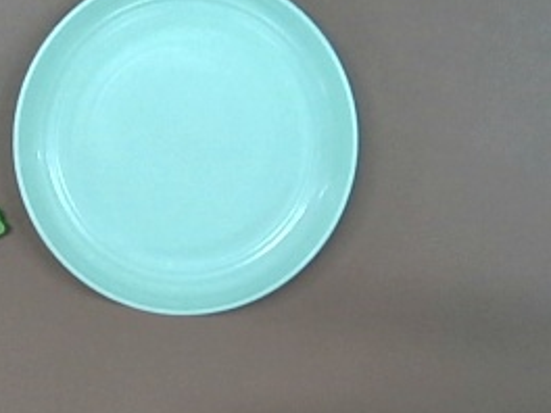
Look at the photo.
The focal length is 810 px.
What depth does the camera see the surface at (295, 134) at (cm)?
49.4cm
What depth does the camera see the surface at (397, 101) at (cm)?
50.4cm
What depth does the camera see the surface at (447, 42) at (cm)?
50.1cm
What depth does the camera see the surface at (449, 119) at (cm)?
50.8cm
